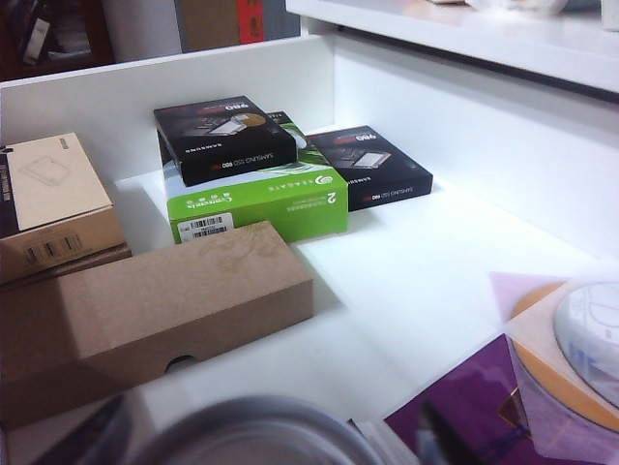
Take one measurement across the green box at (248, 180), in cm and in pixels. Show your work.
True size ~ 14.1 cm
Opposite edges: (165, 189), (334, 171)
Apparent size = sqrt((334 - 165)**2 + (189 - 171)**2) = 170 px
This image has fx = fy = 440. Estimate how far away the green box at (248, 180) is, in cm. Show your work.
Distance = focal length * true size / apparent size = 440 * 14.1 / 170 = 36.5 cm
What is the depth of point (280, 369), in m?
0.269
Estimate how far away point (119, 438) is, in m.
0.237
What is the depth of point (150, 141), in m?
0.472
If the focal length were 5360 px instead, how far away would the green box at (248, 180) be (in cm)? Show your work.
Distance = focal length * true size / apparent size = 5360 * 14.1 / 170 = 444.6 cm
